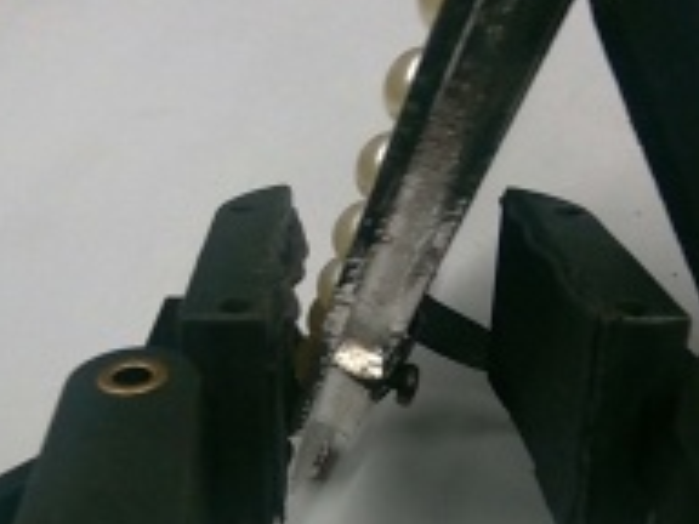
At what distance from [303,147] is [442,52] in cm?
18.9

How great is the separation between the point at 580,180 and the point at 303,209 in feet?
0.268

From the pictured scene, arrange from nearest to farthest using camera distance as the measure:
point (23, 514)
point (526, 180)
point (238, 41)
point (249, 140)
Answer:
point (23, 514) < point (526, 180) < point (249, 140) < point (238, 41)

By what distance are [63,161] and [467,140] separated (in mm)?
227

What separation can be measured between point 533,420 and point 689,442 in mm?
28

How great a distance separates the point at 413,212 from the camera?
0.083m

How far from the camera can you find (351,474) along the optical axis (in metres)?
0.177

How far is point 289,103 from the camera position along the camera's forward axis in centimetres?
27.7

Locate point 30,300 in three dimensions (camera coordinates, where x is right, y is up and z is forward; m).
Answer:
(-0.093, -0.011, 0.230)

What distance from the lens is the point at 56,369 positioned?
211 millimetres

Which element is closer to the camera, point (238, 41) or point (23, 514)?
point (23, 514)

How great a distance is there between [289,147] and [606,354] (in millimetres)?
191

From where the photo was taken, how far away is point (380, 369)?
9.4 centimetres

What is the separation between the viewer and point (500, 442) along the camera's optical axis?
178mm

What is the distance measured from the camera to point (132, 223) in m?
0.247

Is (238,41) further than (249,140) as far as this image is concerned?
Yes

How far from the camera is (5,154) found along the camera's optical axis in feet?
0.927

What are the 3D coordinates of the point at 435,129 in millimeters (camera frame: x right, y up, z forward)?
(8, 13, 78)

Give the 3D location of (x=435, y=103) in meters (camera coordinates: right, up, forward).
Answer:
(0.008, 0.015, 0.076)

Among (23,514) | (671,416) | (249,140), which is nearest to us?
(23,514)

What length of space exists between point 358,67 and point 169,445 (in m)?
0.236

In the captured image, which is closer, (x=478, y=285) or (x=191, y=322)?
(x=191, y=322)

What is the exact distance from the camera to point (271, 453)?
0.088 meters
